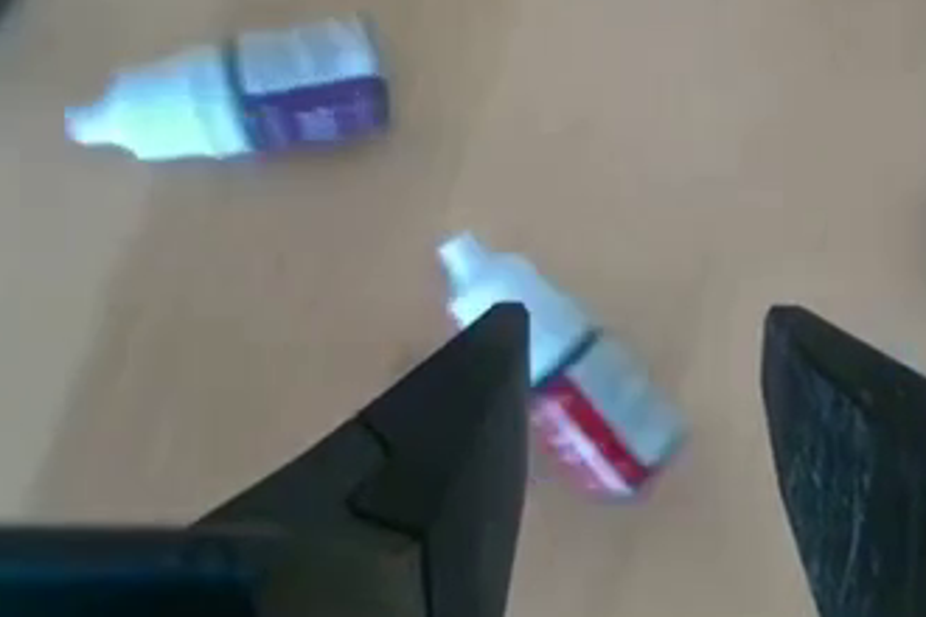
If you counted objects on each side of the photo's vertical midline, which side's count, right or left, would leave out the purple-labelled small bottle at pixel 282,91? right
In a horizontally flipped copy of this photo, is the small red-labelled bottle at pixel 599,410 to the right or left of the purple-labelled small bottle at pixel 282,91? left
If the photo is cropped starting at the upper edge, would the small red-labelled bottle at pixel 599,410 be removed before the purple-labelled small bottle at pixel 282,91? no
